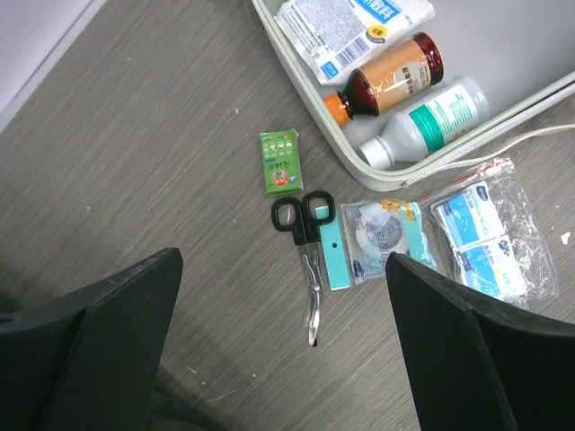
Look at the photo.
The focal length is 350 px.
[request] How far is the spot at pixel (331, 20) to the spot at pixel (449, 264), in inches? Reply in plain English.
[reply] Somewhere around 9.6 inches.
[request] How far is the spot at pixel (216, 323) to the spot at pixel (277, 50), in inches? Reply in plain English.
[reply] Somewhere around 10.3 inches.
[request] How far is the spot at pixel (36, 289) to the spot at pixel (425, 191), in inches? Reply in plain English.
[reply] Somewhere around 17.4 inches.
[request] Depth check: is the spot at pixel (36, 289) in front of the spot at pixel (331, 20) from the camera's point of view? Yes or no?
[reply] No
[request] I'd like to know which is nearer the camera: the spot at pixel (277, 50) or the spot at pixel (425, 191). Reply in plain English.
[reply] Should be the spot at pixel (277, 50).
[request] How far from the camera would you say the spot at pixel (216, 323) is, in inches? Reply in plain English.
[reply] Looks like 14.1 inches.
